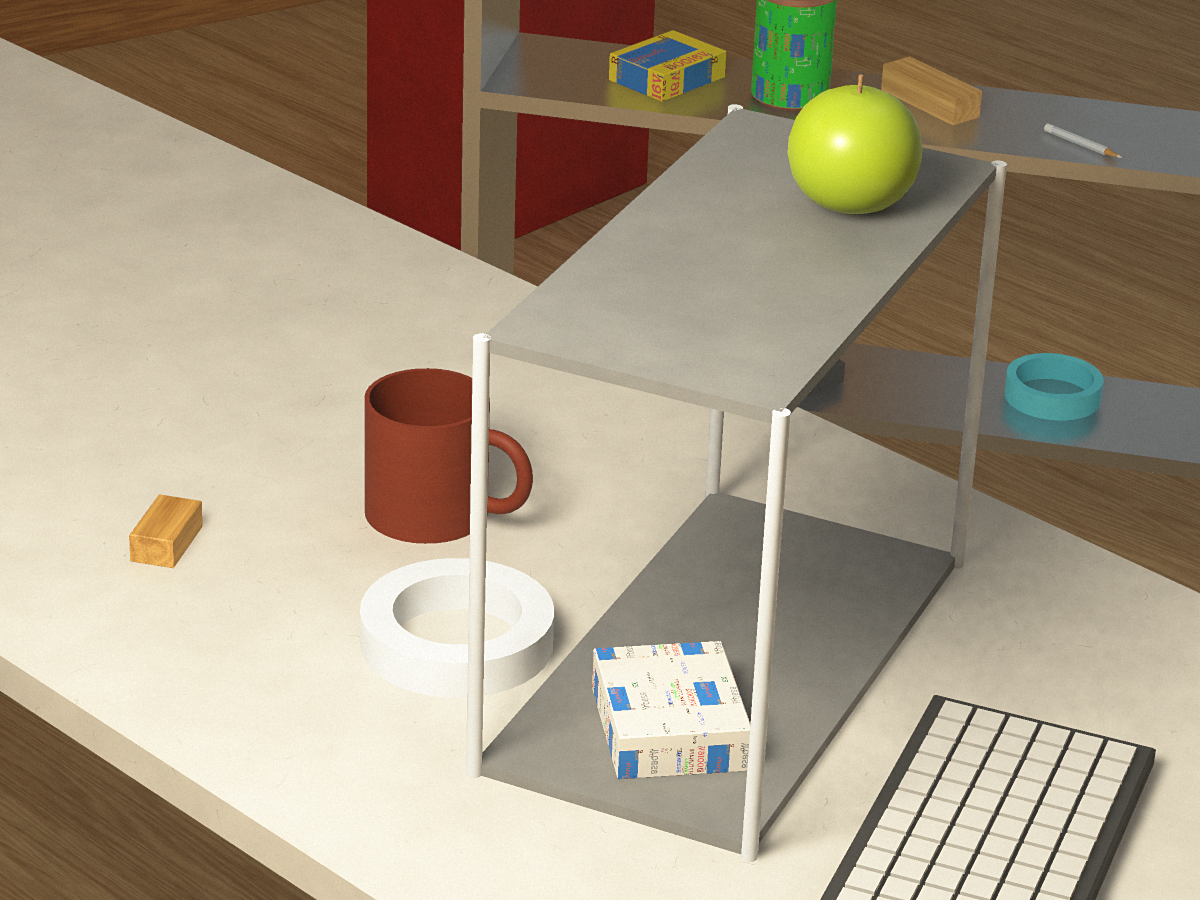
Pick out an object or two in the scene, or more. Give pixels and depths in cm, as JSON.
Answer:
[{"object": "block", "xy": [165, 531], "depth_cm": 192.5}]

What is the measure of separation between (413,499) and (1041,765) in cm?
43.5

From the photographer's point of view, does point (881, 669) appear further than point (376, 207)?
No

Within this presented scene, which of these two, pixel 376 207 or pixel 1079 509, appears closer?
pixel 1079 509

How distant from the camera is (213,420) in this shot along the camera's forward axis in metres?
2.087

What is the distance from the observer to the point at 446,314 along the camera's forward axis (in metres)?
2.232

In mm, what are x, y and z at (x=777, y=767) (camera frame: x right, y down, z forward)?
(99, 176, 1752)

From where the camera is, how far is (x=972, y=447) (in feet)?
6.281

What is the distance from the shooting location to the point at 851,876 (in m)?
1.653

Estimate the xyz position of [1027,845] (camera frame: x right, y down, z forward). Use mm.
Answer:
(228, 211, 1682)

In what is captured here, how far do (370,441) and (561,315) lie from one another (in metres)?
0.337

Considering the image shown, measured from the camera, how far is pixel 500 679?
5.959 feet

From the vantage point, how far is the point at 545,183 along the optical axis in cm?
406.9

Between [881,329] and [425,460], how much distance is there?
201.2cm

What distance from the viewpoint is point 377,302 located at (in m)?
2.244

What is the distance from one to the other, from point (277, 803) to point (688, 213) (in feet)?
1.299

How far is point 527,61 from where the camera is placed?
3.033 meters

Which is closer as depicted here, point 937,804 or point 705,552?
point 937,804
